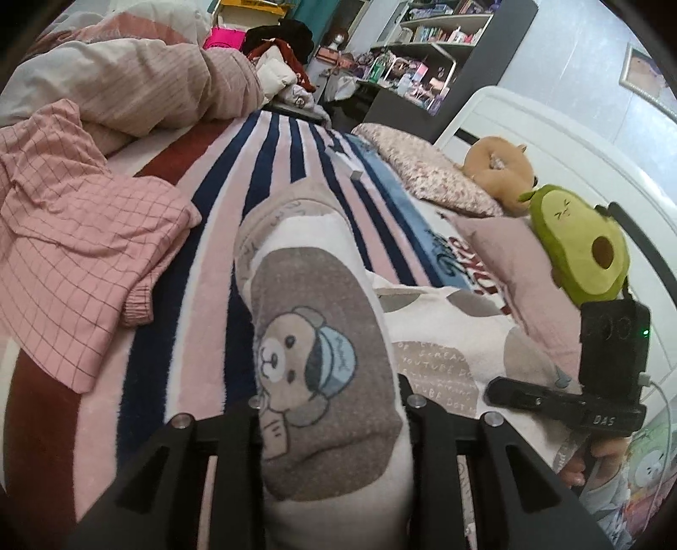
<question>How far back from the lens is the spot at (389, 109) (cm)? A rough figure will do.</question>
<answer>101</answer>
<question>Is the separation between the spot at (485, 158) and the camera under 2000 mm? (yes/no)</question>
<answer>Yes</answer>
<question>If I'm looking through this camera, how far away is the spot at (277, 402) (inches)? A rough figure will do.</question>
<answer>3</answer>
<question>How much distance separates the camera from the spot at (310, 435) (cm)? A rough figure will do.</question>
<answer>6</answer>
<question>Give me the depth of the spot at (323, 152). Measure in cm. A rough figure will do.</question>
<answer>63</answer>
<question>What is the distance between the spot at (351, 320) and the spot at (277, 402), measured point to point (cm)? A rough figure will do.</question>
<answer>3</answer>
